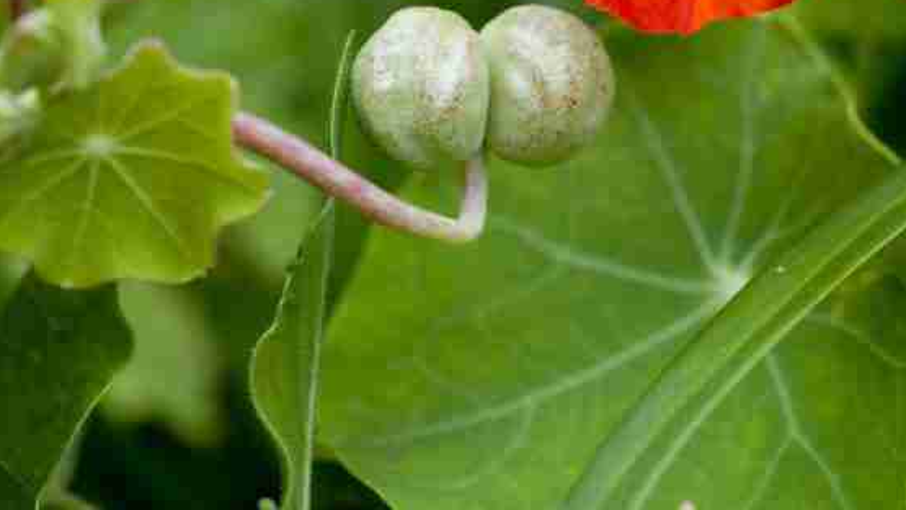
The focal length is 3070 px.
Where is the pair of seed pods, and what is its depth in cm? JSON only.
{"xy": [482, 87], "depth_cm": 20.8}
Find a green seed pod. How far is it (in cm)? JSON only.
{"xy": [423, 89], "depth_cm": 20.6}
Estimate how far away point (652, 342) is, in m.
0.237
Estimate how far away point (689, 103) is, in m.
0.244
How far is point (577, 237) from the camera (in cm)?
24.0
